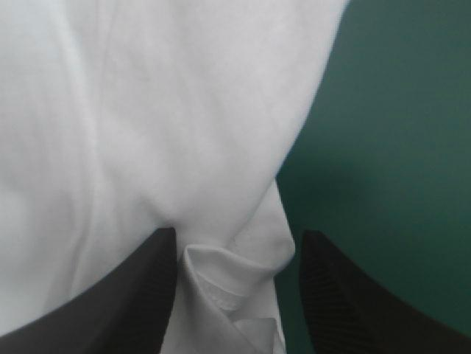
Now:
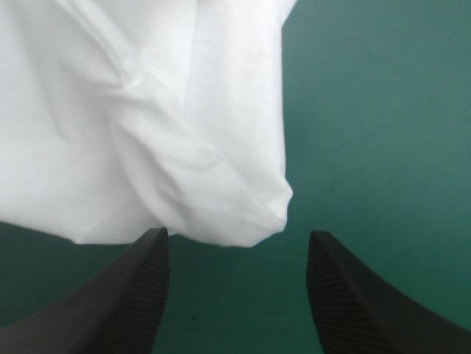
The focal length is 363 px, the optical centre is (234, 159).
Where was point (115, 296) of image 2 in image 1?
on the gripper
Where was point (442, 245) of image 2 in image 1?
out of view
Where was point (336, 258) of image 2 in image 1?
on the gripper
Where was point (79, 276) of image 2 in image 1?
out of view
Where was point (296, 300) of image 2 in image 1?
out of view
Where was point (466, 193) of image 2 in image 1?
out of view
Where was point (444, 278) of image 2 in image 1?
out of view
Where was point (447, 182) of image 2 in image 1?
out of view
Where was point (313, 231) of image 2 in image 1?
on the gripper
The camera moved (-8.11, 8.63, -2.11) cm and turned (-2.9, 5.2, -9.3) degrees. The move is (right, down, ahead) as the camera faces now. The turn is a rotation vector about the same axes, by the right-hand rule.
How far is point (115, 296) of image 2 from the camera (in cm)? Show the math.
In image 1: it moves with the camera, so can't triangulate
Depth by eye ≈ 7.9 cm
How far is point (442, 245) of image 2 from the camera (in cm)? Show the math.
In image 1: out of view, so can't triangulate
Depth by eye ≈ 19.8 cm
